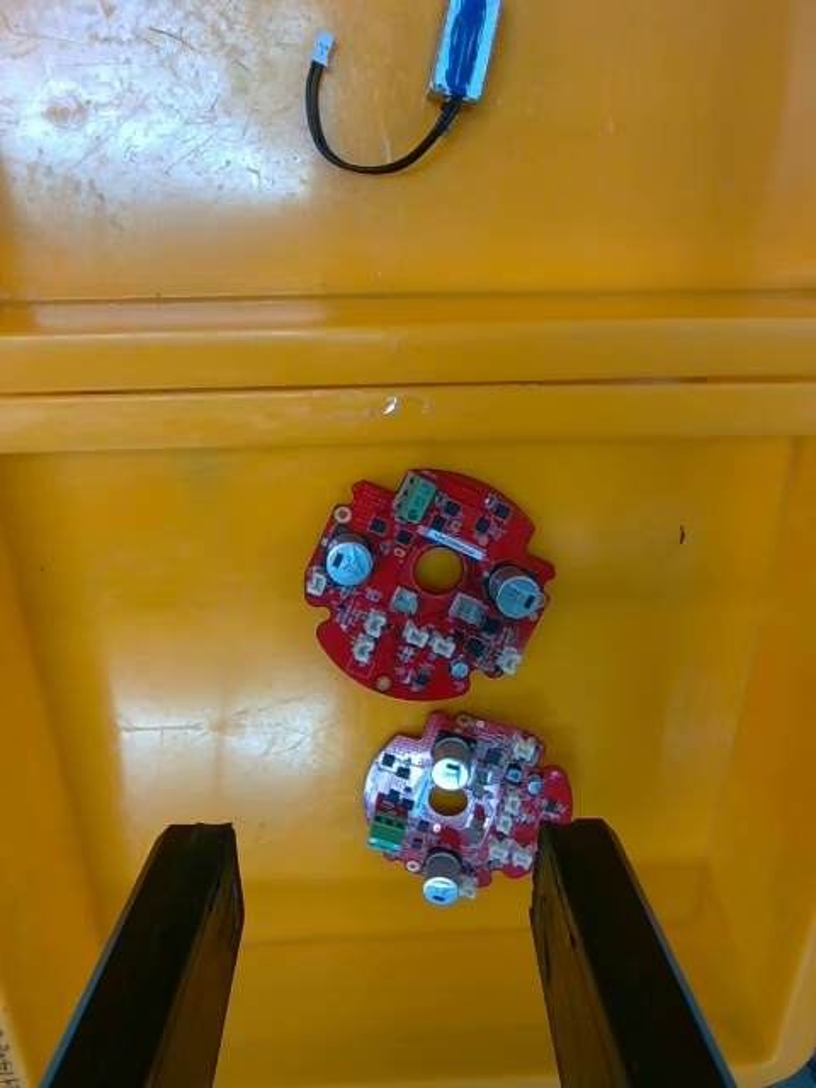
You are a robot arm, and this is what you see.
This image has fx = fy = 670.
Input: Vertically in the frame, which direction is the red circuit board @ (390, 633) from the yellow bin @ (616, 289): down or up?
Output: down
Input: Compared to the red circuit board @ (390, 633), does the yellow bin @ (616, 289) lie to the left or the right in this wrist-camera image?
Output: right
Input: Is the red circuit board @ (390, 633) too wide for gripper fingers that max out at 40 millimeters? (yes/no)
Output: yes
